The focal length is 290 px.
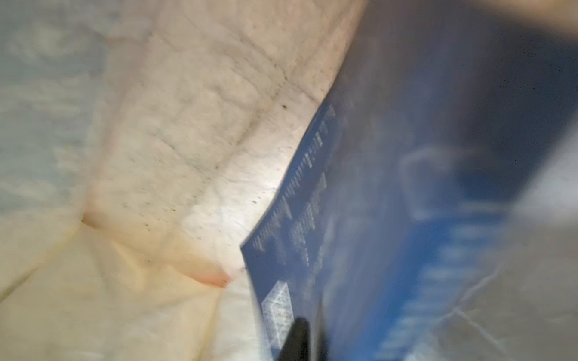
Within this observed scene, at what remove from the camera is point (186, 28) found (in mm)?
139

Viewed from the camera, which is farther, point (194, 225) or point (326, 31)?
point (194, 225)

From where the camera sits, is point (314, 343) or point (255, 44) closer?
point (314, 343)

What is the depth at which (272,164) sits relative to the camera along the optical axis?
0.555ft

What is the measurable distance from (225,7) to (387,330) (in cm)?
13.5

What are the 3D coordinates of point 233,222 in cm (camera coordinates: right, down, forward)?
(-3.5, 2.5, 19.8)

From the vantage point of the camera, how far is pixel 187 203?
19.1 cm

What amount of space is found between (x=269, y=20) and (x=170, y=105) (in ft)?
0.214

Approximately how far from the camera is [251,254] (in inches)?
6.40

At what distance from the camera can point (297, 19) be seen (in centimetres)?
13.0

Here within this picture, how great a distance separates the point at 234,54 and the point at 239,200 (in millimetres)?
81

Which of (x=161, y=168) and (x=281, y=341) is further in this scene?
(x=161, y=168)

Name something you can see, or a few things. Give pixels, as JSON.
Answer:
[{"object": "blue book", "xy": [436, 165]}]

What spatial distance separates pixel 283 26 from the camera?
133 millimetres

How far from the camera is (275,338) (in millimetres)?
132

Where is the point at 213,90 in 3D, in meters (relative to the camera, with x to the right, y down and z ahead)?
(-0.037, -0.042, 0.151)

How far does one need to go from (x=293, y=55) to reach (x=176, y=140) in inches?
3.07

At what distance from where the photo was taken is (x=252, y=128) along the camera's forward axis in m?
0.160
